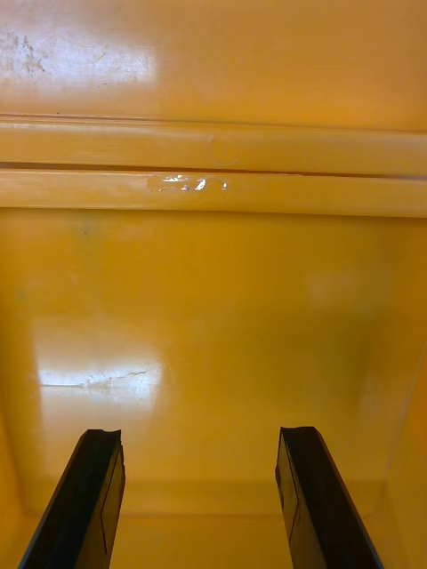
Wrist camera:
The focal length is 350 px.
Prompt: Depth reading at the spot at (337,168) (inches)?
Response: 5 in from the camera.

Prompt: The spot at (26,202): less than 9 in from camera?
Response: Yep

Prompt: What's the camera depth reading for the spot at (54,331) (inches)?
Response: Depth: 9 in.

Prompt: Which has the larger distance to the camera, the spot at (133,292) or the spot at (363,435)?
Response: The spot at (363,435) is more distant.

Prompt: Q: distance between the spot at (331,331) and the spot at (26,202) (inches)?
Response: About 8 in, straight-line.

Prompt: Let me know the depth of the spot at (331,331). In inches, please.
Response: The camera is 9 in from the spot at (331,331).

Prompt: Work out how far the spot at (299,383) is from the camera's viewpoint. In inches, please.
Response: It's 10 in away.

